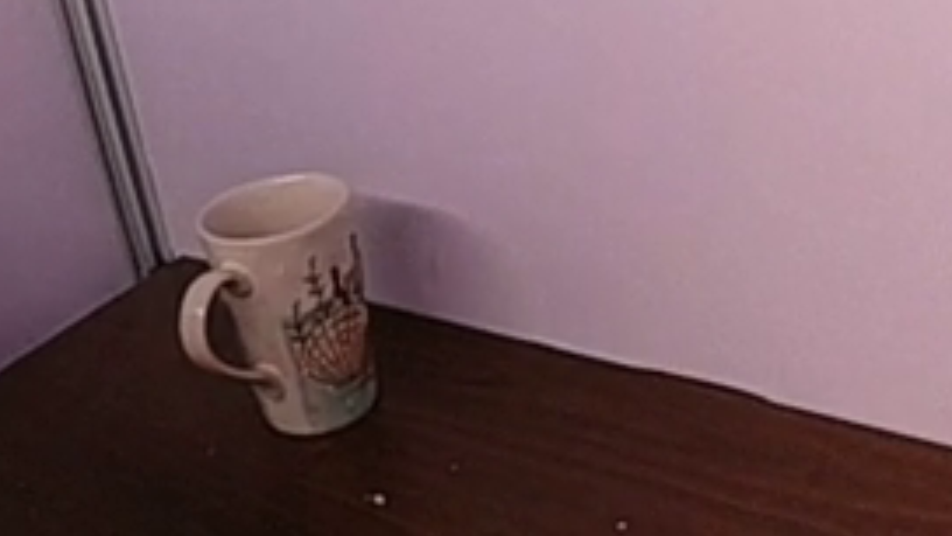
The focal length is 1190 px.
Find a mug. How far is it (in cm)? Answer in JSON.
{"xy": [281, 239], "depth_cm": 64.7}
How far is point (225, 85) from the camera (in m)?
0.856
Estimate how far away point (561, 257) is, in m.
0.731
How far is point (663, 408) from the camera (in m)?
0.690
